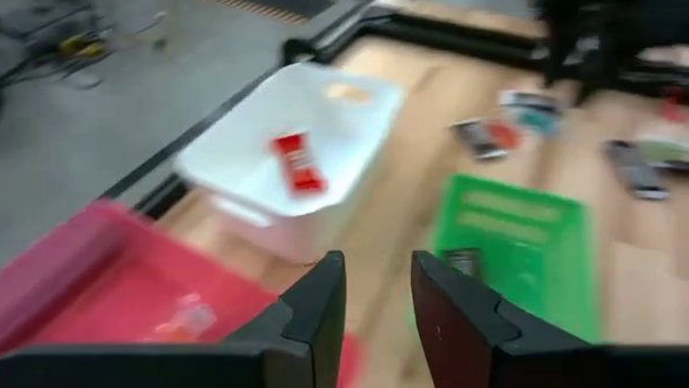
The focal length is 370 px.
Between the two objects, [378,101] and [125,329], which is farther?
[378,101]

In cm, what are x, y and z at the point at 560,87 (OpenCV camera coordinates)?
(30.4, -15.0, 52.0)

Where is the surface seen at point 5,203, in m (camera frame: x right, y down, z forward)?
(-1.470, 0.040, 1.591)

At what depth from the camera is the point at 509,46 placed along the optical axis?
0.584 metres

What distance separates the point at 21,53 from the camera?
2.475m

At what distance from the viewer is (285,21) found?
109.69 inches

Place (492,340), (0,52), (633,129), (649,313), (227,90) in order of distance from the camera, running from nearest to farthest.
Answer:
(492,340)
(649,313)
(633,129)
(227,90)
(0,52)

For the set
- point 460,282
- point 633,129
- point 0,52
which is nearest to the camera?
point 460,282

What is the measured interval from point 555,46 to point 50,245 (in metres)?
0.451

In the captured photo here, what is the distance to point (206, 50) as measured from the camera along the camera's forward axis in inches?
98.35

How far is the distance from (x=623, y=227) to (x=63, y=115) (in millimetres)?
2526

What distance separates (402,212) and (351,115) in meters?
0.130

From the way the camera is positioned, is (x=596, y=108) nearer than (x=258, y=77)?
Yes

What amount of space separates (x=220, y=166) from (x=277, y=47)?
7.781ft

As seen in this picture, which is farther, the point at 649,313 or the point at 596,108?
the point at 596,108

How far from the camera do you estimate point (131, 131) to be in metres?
1.925

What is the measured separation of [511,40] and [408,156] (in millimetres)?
323

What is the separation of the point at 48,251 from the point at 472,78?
0.531 metres

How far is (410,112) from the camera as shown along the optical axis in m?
0.486

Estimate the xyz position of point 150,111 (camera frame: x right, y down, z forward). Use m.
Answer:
(-1.066, -0.452, 2.035)

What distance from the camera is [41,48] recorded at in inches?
99.81

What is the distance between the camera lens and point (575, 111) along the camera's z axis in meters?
0.482

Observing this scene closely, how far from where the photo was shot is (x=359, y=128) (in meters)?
0.426
